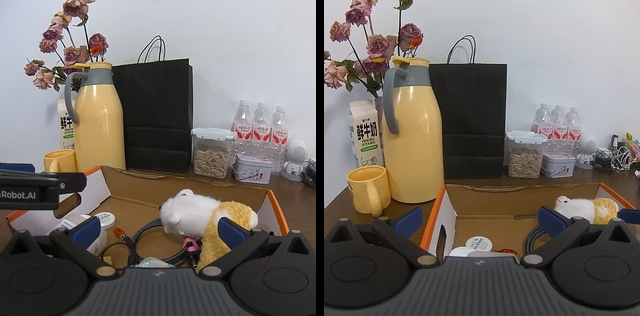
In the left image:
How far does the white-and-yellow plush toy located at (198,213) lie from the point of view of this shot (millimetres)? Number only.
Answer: 200
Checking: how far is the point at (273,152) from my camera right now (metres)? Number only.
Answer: 0.492
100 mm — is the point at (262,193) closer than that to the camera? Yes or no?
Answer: No.
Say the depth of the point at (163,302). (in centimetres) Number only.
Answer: 3.8
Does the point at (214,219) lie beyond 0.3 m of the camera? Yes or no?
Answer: No.
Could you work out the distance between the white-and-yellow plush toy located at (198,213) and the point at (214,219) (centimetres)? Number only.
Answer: 2.1
